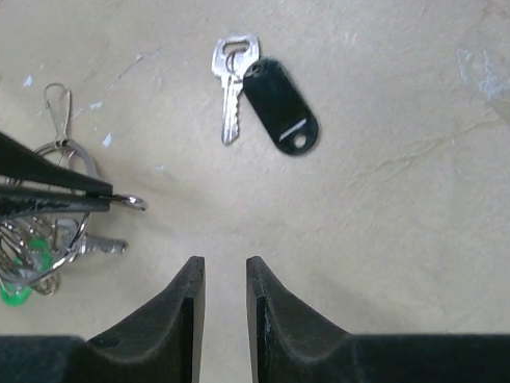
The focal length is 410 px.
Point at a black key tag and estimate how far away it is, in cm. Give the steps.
Pixel: (285, 113)
Opposite edges: (254, 64), (307, 151)
Apparent span = sqrt((307 - 254)**2 + (151 - 64)**2) = 102 px
Real span ~ 4.9 cm
Depth = focal length * real span / apparent span = 410 * 4.9 / 102 = 19.7 cm
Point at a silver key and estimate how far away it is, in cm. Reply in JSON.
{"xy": [232, 64], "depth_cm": 20.1}
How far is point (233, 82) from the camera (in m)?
0.200
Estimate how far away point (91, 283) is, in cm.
23.0
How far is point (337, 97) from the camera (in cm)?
18.4
